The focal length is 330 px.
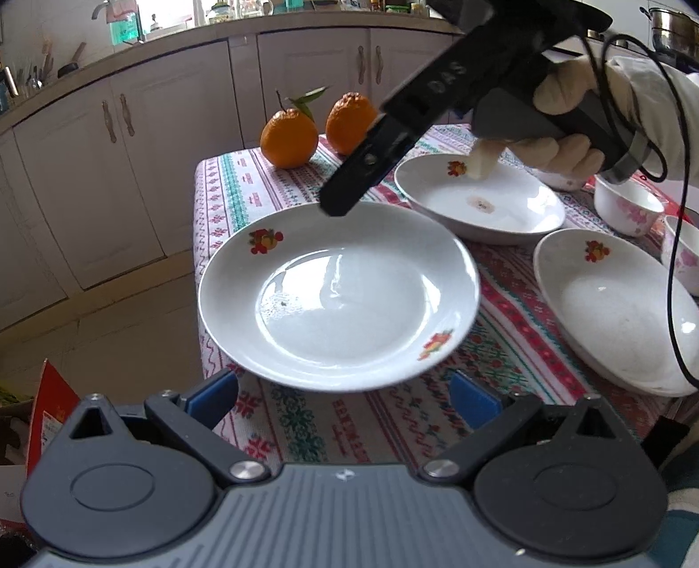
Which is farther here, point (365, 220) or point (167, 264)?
point (167, 264)

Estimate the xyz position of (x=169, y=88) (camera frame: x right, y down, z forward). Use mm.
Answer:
(-523, -578, 742)

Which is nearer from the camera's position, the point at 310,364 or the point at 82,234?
the point at 310,364

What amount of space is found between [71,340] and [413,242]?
1.294 metres

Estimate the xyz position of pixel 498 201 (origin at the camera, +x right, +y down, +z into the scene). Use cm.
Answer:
(17.2, -9.6, 34.9)

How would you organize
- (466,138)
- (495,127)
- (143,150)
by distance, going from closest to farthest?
(495,127)
(466,138)
(143,150)

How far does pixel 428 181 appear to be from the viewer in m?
0.358

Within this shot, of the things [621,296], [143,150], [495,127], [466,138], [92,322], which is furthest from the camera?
[92,322]

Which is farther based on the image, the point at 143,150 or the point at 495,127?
the point at 143,150

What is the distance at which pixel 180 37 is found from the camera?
0.643 meters

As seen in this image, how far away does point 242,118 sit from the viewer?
2.993 feet

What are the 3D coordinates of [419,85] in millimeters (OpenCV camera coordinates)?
(29, -83, 118)

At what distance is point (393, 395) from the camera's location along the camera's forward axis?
6.90 inches

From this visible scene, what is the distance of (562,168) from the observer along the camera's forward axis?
0.538 feet

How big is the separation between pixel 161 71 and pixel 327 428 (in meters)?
1.023

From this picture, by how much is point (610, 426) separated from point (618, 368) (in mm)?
161

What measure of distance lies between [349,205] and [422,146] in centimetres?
40.2

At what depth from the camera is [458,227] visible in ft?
0.854

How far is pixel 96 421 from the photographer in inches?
2.68

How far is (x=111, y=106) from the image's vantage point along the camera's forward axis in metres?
0.674

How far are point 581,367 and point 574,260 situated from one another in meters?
0.110

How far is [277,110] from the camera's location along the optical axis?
950 millimetres

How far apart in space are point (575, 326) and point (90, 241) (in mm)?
1260
